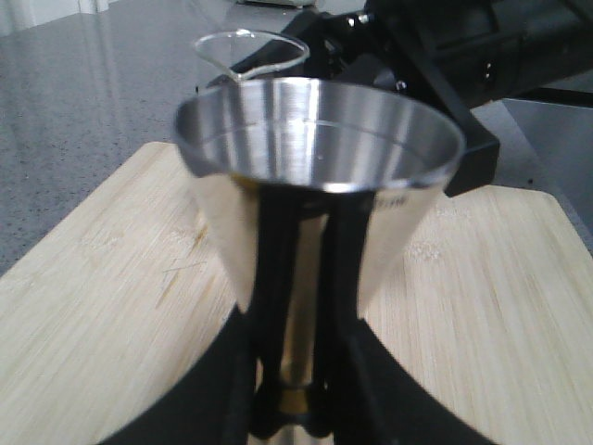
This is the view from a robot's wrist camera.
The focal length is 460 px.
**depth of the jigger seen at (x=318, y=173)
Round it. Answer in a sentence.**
That's 4 inches.

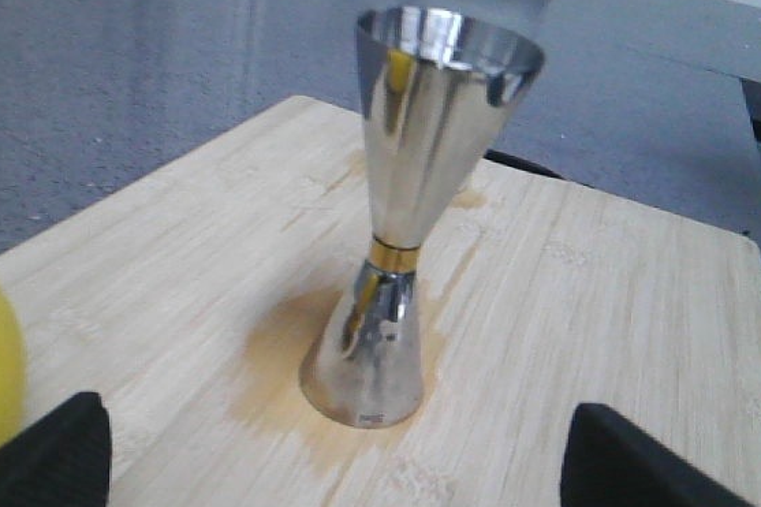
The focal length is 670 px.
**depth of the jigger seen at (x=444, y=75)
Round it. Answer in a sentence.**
That's 6 inches.

